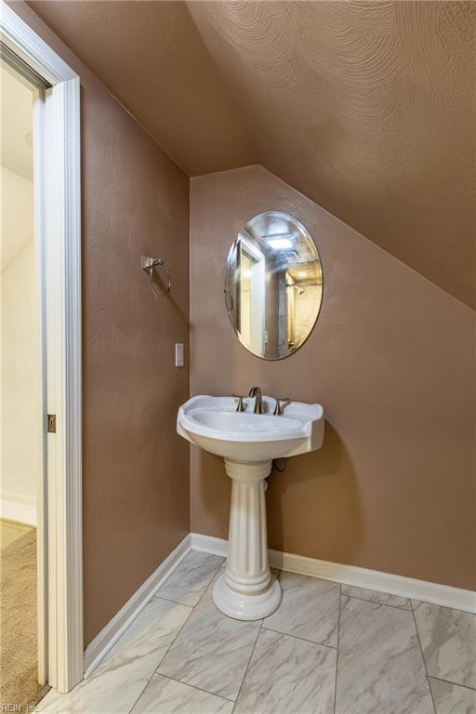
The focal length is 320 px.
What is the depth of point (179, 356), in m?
1.75
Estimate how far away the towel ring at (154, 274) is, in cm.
149.0
